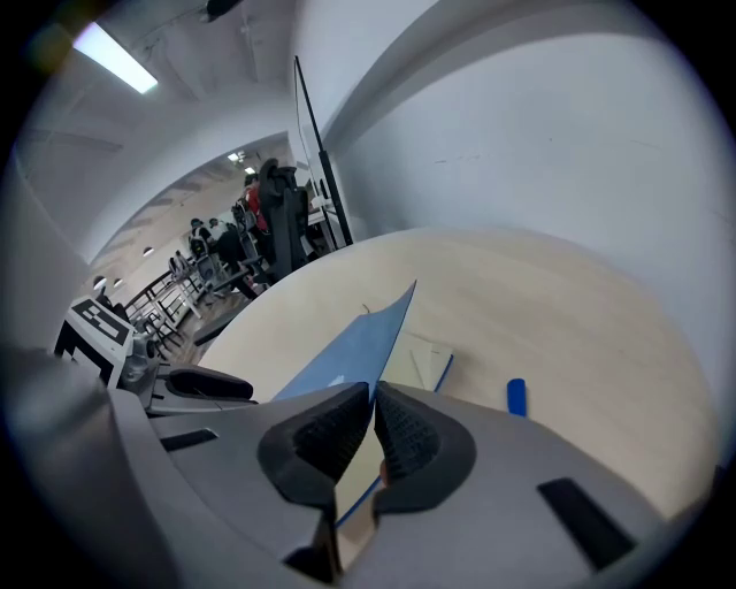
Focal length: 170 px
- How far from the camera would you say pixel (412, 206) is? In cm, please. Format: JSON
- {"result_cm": 99.1}
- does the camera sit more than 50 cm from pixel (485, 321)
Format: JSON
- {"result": false}
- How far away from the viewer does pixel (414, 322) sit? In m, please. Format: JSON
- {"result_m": 0.249}
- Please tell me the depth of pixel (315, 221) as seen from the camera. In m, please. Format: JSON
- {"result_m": 2.207}
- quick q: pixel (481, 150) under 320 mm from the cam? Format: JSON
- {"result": false}
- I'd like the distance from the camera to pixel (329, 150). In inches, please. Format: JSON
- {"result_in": 67.5}
